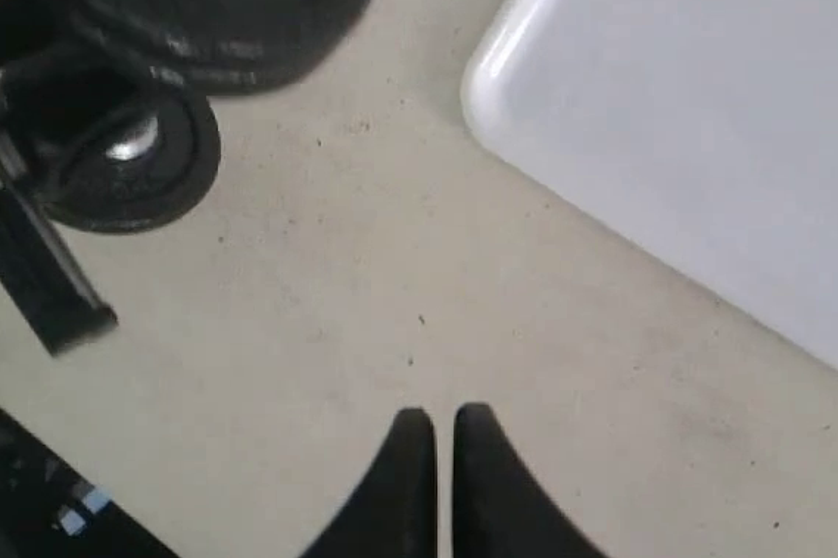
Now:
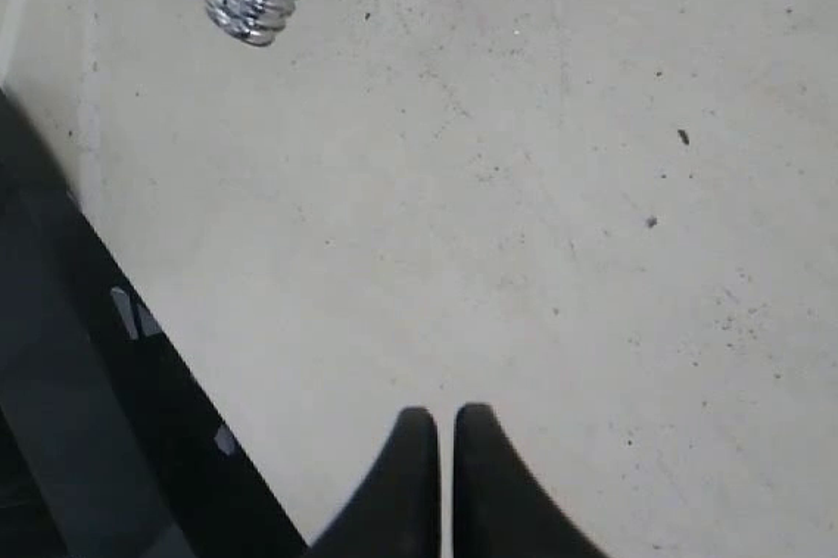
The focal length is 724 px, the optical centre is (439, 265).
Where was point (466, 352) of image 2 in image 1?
[312, 441]
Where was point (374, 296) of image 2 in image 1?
[245, 414]
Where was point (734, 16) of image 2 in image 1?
[437, 262]
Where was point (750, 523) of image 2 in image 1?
hidden
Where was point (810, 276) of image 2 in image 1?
[484, 385]
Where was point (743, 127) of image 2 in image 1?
[447, 315]
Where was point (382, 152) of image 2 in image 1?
[240, 323]
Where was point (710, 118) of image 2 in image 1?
[432, 310]
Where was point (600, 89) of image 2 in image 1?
[375, 292]
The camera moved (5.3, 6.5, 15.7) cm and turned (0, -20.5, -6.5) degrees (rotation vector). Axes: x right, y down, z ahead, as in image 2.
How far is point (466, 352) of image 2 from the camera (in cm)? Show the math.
Match in image 1: (312, 441)
Lens distortion: small
Without the rotation = (312, 441) rotated by (0, 20.5, 6.5) degrees = (554, 440)
Parallax in x = 554 − 466 = 88 px
Pixels from centre = 554 − 439 = 115 px
Depth = (focal length × move right − pixels from centre × move ahead) ÷ parallax = (724 × 5.3 − 115 × 15.7) ÷ 88 = (3837.2 − 1805.5) ÷ 88 = 2031.7 ÷ 88 = 23.1 cm
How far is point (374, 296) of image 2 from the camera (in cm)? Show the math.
Match in image 1: (245, 414)
Lens distortion: small
Without the rotation = (245, 414) rotated by (0, 20.5, 6.5) degrees = (493, 401)
Parallax in x = 493 − 374 = 119 px
Pixels from centre = 493 − 439 = 54 px
Depth = (focal length × move right − pixels from centre × move ahead) ÷ parallax = (724 × 5.3 − 54 × 15.7) ÷ 119 = (3837.2 − 847.8) ÷ 119 = 2989.4 ÷ 119 = 25.1 cm
